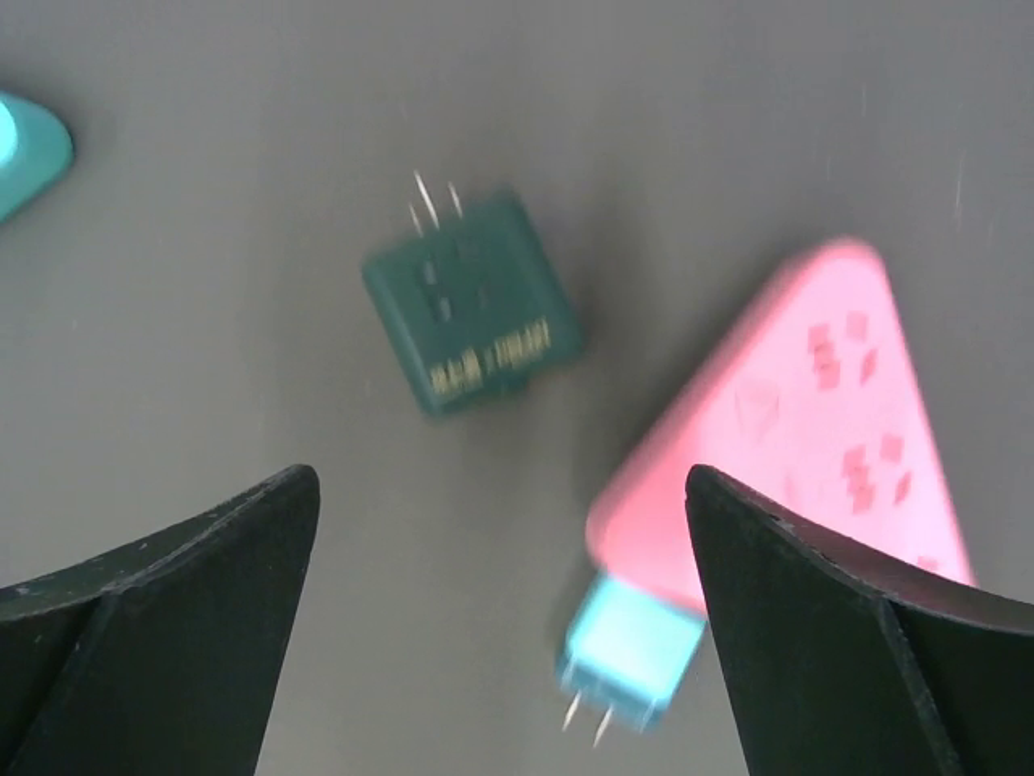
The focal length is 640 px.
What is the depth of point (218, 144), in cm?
26.3
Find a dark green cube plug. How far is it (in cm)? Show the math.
Location: (475, 311)
Edge pixels: (393, 344), (552, 269)
Size in the image = √((552 − 393)² + (344 − 269)²) = 176 px
True size ≈ 5.6 cm
Distance from the camera = focal length × true size / size in the image = 640 × 5.6 / 176 = 20.4 cm
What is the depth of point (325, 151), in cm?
25.7
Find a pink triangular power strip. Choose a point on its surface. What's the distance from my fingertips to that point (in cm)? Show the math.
Where the fingertips would meet: at (501, 479), depth ≈ 14.9 cm
Pink triangular power strip: at (805, 408), depth ≈ 20.4 cm
Forward = object depth − fingertip depth = 20.4 − 14.9 = 5.5 cm
Right of the fingertips ≈ 9.7 cm
Down from the fingertips ≈ -1.5 cm
Distance = √(forward² + right² + down²) = √(5.5² + 9.7² + (-1.5)²) = 11.3 cm
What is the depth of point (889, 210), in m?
0.233
